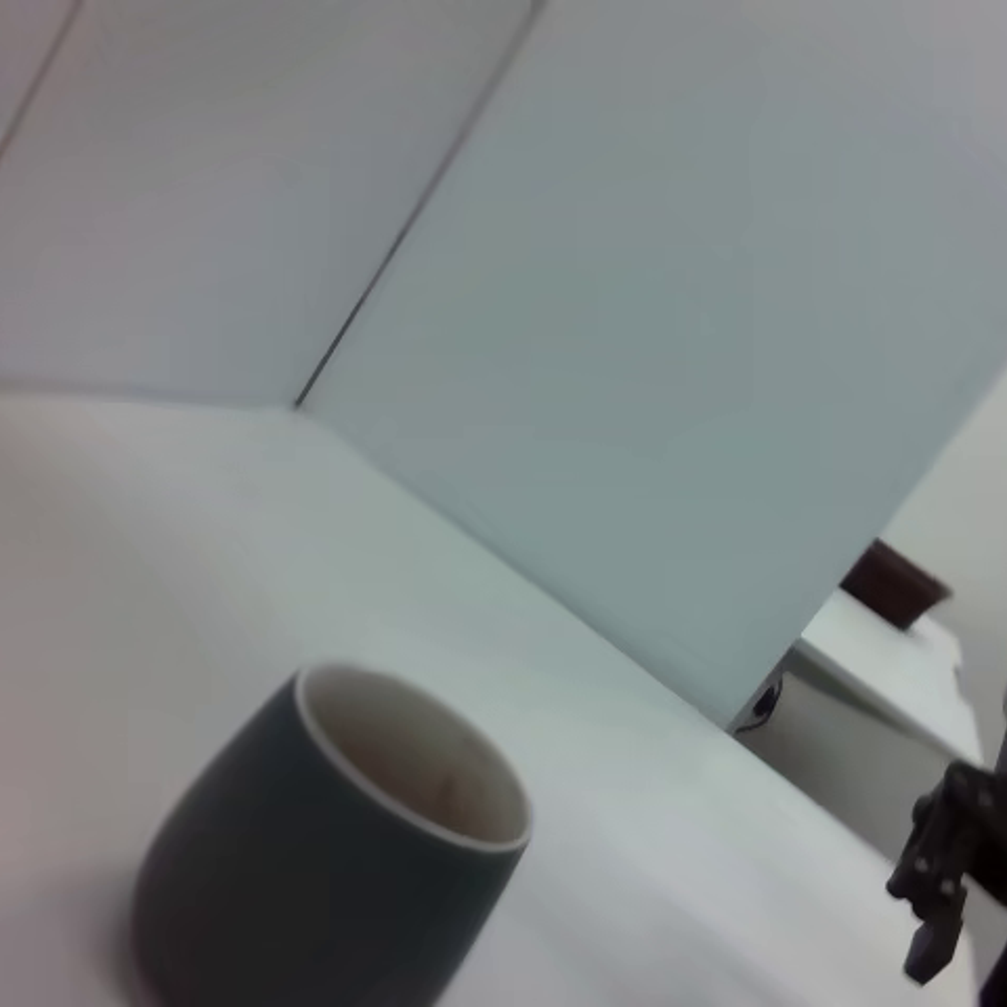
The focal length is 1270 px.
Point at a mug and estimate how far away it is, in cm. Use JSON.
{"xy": [334, 859], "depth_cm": 31.3}
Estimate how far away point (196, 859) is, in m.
0.331
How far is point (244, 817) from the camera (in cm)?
32.5
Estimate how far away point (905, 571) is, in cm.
218.5
